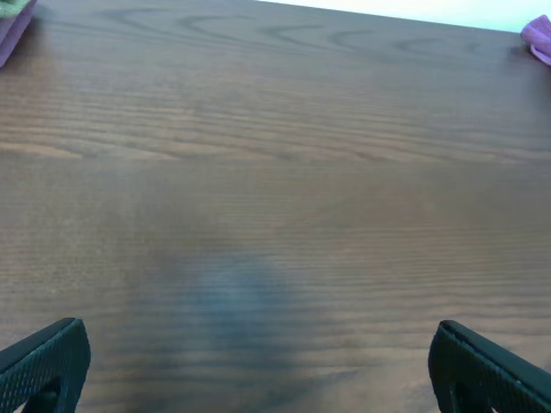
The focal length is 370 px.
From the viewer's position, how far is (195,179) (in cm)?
29.4

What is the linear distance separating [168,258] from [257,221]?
0.237ft

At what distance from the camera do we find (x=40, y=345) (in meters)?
0.074

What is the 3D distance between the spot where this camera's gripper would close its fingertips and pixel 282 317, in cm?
14.6

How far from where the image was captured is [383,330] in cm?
24.5

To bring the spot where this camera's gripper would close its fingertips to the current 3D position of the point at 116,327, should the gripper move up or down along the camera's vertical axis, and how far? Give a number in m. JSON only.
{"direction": "down", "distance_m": 0.035}

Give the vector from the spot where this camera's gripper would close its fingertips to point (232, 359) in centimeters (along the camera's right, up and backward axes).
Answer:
(-1.9, -5.4, -11.7)

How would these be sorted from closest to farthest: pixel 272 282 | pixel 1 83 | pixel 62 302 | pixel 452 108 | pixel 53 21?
1. pixel 62 302
2. pixel 272 282
3. pixel 1 83
4. pixel 53 21
5. pixel 452 108

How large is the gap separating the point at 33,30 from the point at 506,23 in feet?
2.477

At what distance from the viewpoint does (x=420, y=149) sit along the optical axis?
1.279ft

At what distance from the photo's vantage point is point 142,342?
20.6 cm

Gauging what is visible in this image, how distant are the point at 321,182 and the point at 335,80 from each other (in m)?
0.179

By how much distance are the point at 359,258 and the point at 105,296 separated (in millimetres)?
176

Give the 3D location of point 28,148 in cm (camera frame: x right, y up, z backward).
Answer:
(-19.1, 4.5, -27.6)

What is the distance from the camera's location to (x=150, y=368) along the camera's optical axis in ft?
0.651

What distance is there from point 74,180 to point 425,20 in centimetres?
63.0

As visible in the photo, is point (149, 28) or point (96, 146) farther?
point (149, 28)

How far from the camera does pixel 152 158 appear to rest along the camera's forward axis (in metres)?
0.298

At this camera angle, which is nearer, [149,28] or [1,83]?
[1,83]

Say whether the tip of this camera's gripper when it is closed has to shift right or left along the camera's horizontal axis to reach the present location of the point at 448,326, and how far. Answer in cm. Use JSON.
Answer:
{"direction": "right", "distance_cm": 4.7}

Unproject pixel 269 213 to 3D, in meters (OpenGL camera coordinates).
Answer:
(-0.005, -0.006, -0.288)

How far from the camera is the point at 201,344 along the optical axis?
0.698 ft

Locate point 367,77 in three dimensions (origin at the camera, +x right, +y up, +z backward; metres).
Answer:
(0.114, 0.160, -0.468)

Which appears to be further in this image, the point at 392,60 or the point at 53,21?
the point at 392,60

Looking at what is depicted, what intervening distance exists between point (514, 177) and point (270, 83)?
10.80 inches

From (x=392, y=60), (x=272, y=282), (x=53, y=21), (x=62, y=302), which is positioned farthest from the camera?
(x=392, y=60)

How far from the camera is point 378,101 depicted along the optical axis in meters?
0.433
